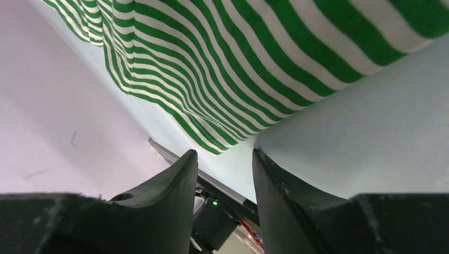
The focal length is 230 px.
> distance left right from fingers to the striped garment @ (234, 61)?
4 mm right
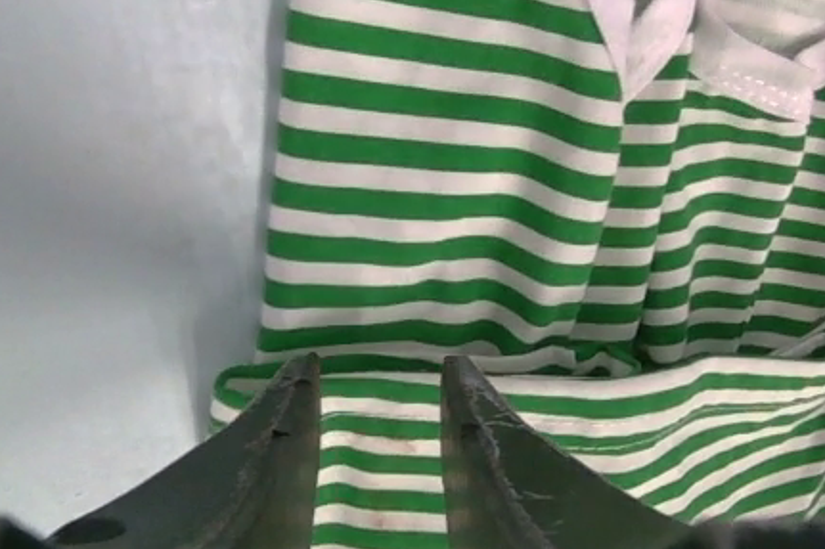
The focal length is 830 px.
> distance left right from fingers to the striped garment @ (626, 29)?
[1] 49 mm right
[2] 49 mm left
1
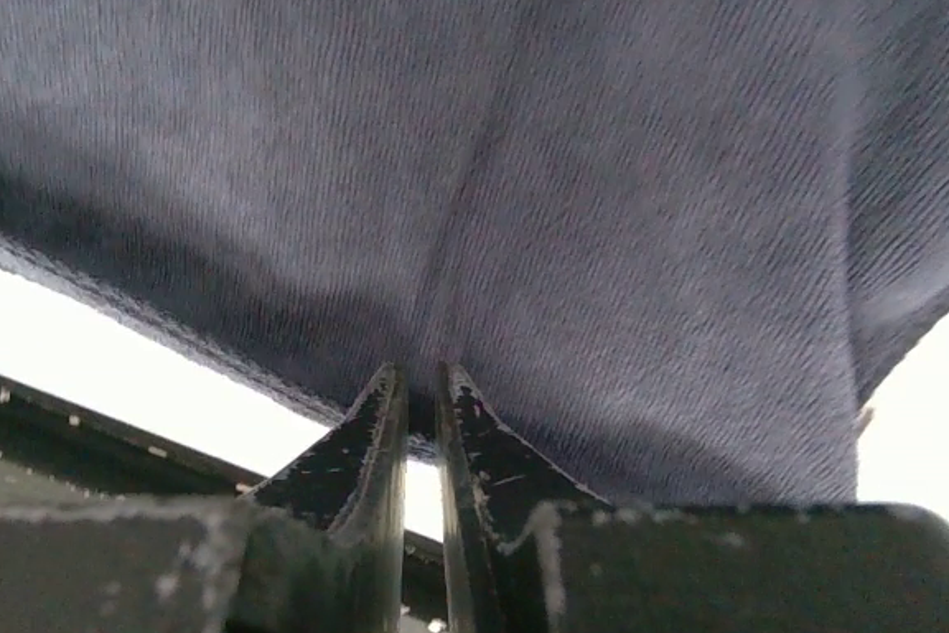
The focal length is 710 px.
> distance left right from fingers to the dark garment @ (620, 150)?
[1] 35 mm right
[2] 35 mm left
1
